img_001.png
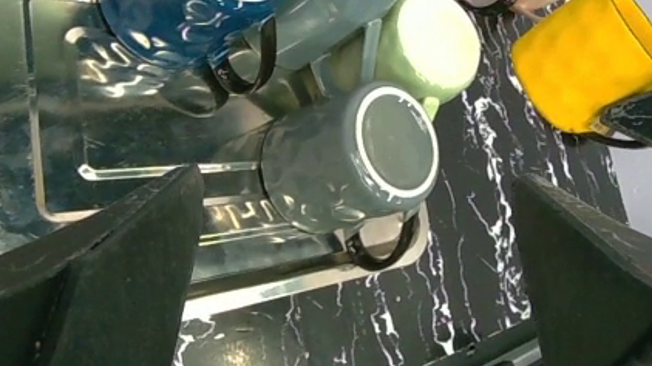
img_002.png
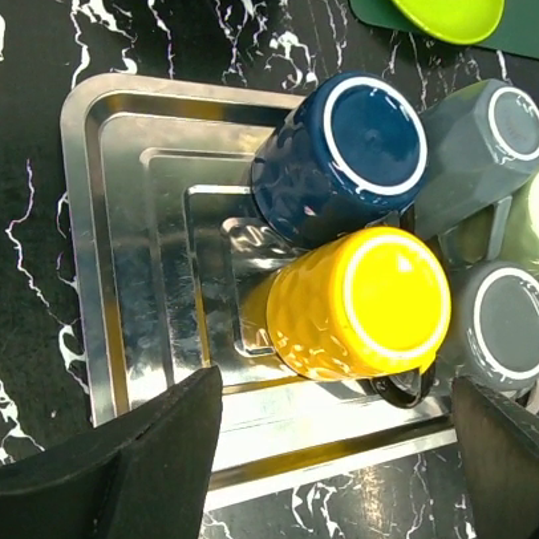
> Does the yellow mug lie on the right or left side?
Right.
